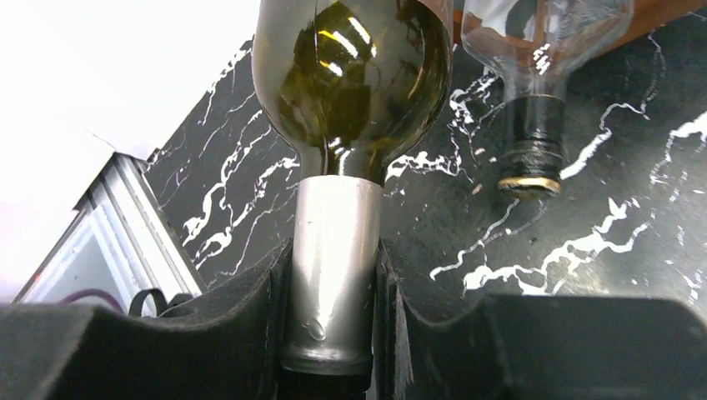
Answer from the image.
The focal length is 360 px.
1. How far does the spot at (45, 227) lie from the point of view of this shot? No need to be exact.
approximately 18 inches
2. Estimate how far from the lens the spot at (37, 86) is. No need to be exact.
approximately 14 inches
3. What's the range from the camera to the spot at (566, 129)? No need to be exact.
approximately 10 inches
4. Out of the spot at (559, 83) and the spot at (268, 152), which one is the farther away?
the spot at (268, 152)
